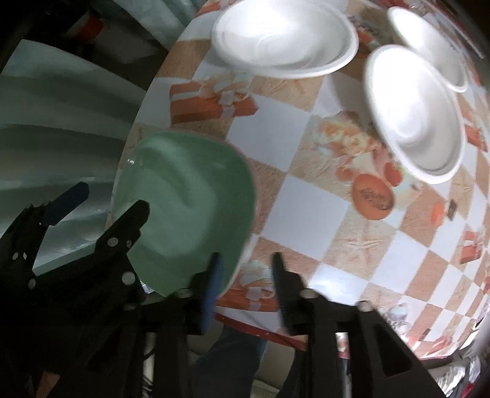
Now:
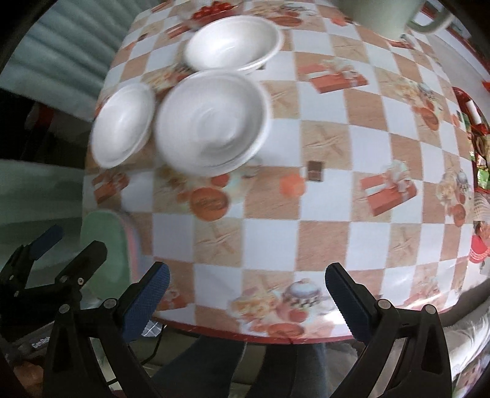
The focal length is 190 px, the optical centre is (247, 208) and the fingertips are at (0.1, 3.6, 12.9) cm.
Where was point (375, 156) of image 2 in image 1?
[477, 216]
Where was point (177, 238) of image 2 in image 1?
[315, 224]
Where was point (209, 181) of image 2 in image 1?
[382, 171]
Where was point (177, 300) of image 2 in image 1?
[267, 301]
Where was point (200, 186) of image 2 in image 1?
[372, 171]
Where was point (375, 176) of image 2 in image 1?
[472, 233]
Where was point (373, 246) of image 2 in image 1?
[448, 288]
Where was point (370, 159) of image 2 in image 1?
[475, 218]
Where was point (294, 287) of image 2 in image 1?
[394, 308]
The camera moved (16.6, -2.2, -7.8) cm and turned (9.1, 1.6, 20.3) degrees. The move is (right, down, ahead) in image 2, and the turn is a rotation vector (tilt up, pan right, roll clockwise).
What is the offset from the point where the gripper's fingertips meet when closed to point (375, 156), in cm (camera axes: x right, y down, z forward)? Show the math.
In image 1: (477, 216)
Lens distortion: too large to triangulate
Depth by eye ≈ 21.2 cm
Right of the camera ≈ 17.8 cm
Down from the camera ≈ -7.2 cm
Offset = (right, down, depth) - fingertips = (17.8, -7.2, 21.2) - (0.1, 3.6, 12.9) = (17.7, -10.8, 8.3) cm
Between the fingers? no
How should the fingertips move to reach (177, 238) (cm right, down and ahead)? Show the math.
In image 1: (315, 224)
Lens distortion: small
Corrected for the turn = (315, 224) rotated by (-9.1, -1.6, -20.3) degrees = (317, 230)
Parallax in x = 317 - 177 = 140 px
Pixels from centre = 317 - 247 = 70 px
Depth = (focal length * move right - pixels from centre * move ahead) / parallax = (190 * 16.6 - 70 * (-7.8)) / 140 = (3154 - (-546)) / 140 = 3700 / 140 = 26.4 cm
Right of the camera ≈ -10.2 cm
Down from the camera ≈ 4.3 cm
Offset = (right, down, depth) - fingertips = (-10.2, 4.3, 26.4) - (0.1, 3.6, 12.9) = (-10.3, 0.7, 13.5) cm
Between the fingers? no
